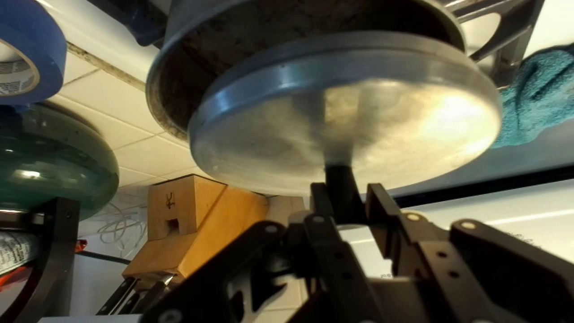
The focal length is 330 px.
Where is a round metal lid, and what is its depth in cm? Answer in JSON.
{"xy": [377, 102], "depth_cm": 12.0}
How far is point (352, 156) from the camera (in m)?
0.164
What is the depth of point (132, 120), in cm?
33.7
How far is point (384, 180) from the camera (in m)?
0.203
